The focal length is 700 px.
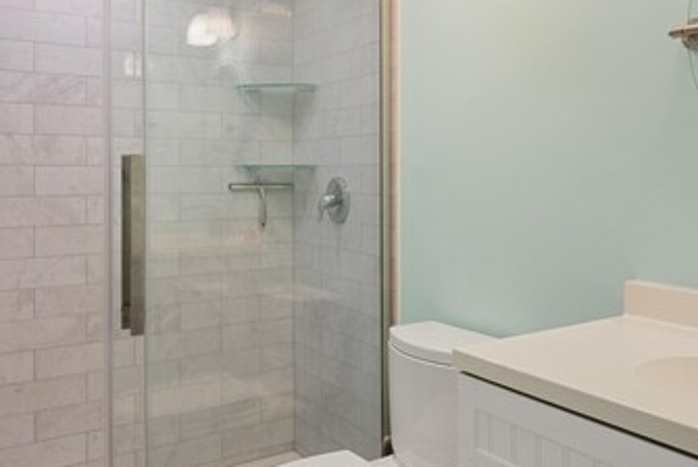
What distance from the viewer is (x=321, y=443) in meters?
2.48

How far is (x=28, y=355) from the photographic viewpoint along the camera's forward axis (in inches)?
112

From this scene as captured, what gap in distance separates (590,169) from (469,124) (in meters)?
0.52

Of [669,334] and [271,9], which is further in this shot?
[271,9]

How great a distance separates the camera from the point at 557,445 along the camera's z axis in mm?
1064

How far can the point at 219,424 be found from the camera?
2305mm

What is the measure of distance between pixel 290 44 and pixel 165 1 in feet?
1.30

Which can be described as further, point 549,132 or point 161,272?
point 161,272

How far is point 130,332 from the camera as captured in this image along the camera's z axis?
215cm

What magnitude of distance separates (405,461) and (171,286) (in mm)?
834

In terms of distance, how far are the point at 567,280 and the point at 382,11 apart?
3.98 ft

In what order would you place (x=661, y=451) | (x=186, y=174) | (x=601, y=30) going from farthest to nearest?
1. (x=186, y=174)
2. (x=601, y=30)
3. (x=661, y=451)

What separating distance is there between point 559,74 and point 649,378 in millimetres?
850

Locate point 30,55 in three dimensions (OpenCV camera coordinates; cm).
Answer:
(-115, -67, 274)

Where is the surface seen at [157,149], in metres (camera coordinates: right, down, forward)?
(-0.53, -0.25, 2.09)

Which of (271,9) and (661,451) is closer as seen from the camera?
(661,451)

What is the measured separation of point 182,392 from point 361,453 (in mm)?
676

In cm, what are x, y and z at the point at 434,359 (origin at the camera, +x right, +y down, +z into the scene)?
(24, 34, 193)

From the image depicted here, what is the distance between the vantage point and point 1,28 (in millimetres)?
2685

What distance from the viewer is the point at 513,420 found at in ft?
3.79

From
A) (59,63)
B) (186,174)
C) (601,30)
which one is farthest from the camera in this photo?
(59,63)

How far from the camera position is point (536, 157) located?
1796 mm

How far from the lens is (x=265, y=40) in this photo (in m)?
2.22
